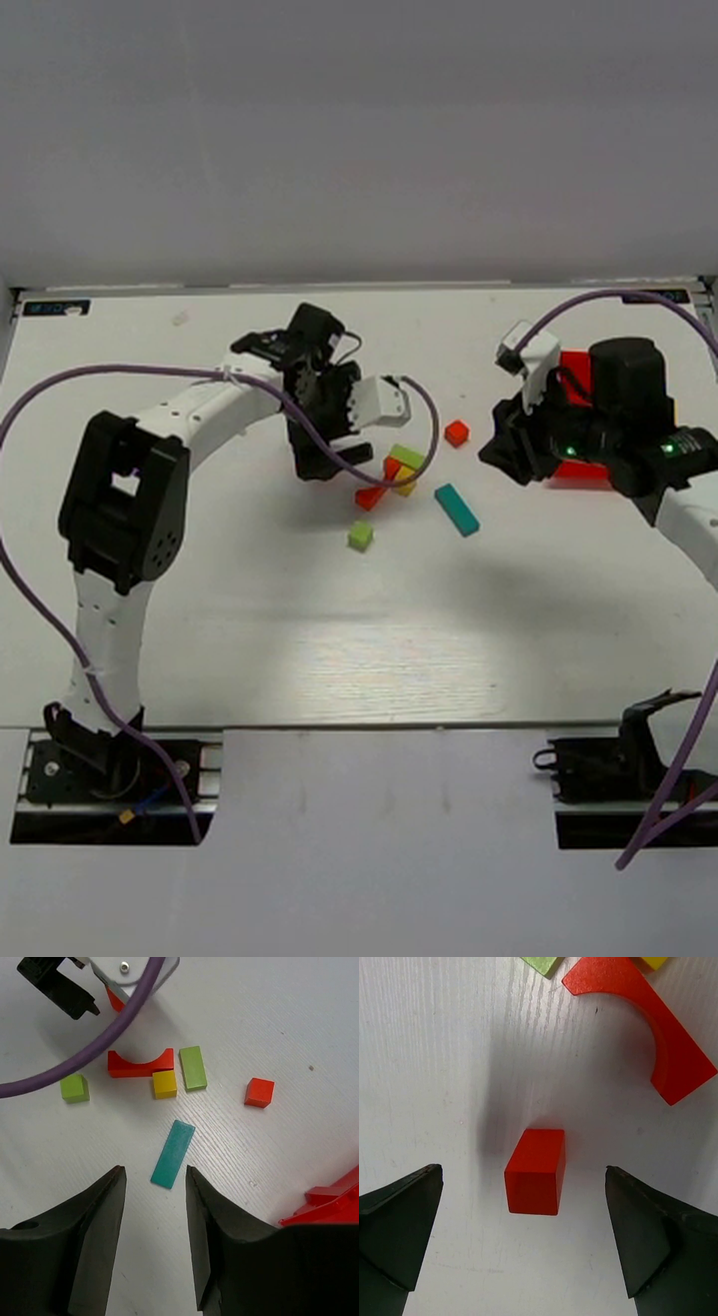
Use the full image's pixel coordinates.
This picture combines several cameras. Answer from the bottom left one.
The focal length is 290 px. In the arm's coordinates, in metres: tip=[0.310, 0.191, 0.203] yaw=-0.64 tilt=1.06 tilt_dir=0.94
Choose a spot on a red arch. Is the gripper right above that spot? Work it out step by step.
Red arch: at (139, 1068)
Spot straight below the gripper: (165, 1184)
Error right in the picture ≈ -0.030 m
Error up in the picture ≈ 0.130 m
Picture right, in the arm's axes = (cos(yaw), sin(yaw)) = (cos(-0.64), sin(-0.64)) = (0.802, -0.597)
Picture up, in the arm's axes = (-sin(yaw), cos(yaw)) = (0.597, 0.802)
Move = error right * picture right + error up * picture up = -0.030 * (0.802, -0.597) + 0.130 * (0.597, 0.802) = (0.054, 0.122) m
Target = tip + move = (0.310, 0.191) + (0.054, 0.122) = (0.364, 0.313) m
Distance to move = sqrt(0.054^2 + 0.122^2) = 0.133 m
Lined up (within 0.02 m)? 0.133 >= 0.02, so no
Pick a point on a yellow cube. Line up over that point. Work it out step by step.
Yellow cube: at (165, 1083)
Spot straight below the gripper: (165, 1184)
Error right in the picture ≈ -0.001 m
Error up in the picture ≈ 0.112 m
Picture right, in the arm's axes = (cos(yaw), sin(yaw)) = (cos(-0.64), sin(-0.64)) = (0.802, -0.597)
Picture up, in the arm's axes = (-sin(yaw), cos(yaw)) = (0.597, 0.802)
Move = error right * picture right + error up * picture up = -0.001 * (0.802, -0.597) + 0.112 * (0.597, 0.802) = (0.066, 0.090) m
Target = tip + move = (0.310, 0.191) + (0.066, 0.090) = (0.376, 0.281) m
Distance to move = sqrt(0.066^2 + 0.090^2) = 0.112 m
Lined up to begin with (within 0.02 m)? 0.112 >= 0.02, so no
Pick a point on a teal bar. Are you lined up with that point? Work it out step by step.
Teal bar: at (173, 1153)
Spot straight below the gripper: (165, 1184)
Error right in the picture ≈ 0.008 m
Error up in the picture ≈ 0.035 m
Picture right, in the arm's axes = (cos(yaw), sin(yaw)) = (cos(-0.64), sin(-0.64)) = (0.802, -0.597)
Picture up, in the arm's axes = (-sin(yaw), cos(yaw)) = (0.597, 0.802)
Move = error right * picture right + error up * picture up = 0.008 * (0.802, -0.597) + 0.035 * (0.597, 0.802) = (0.027, 0.023) m
Target = tip + move = (0.310, 0.191) + (0.027, 0.023) = (0.337, 0.214) m
Distance to move = sqrt(0.027^2 + 0.023^2) = 0.035 m
Lined up (within 0.02 m)? 0.035 >= 0.02, so no
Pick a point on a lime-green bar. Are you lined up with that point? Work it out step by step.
Lime-green bar: at (191, 1068)
Spot straight below the gripper: (165, 1184)
Error right in the picture ≈ 0.029 m
Error up in the picture ≈ 0.134 m
Picture right, in the arm's axes = (cos(yaw), sin(yaw)) = (cos(-0.64), sin(-0.64)) = (0.802, -0.597)
Picture up, in the arm's axes = (-sin(yaw), cos(yaw)) = (0.597, 0.802)
Move = error right * picture right + error up * picture up = 0.029 * (0.802, -0.597) + 0.134 * (0.597, 0.802) = (0.103, 0.090) m
Target = tip + move = (0.310, 0.191) + (0.103, 0.090) = (0.413, 0.281) m
Distance to move = sqrt(0.103^2 + 0.090^2) = 0.137 m
Lined up (within 0.02 m)? 0.137 >= 0.02, so no
